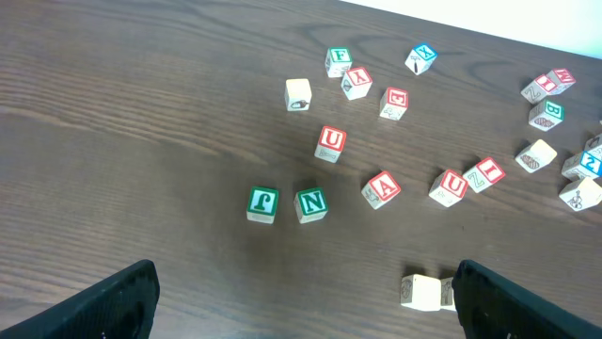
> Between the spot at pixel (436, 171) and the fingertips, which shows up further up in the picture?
The spot at pixel (436, 171)
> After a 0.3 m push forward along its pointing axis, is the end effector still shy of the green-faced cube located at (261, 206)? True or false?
False
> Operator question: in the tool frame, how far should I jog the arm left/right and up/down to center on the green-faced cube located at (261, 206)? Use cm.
Left: 4.4 cm, then down: 10.7 cm
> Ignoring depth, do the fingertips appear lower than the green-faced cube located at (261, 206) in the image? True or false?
True
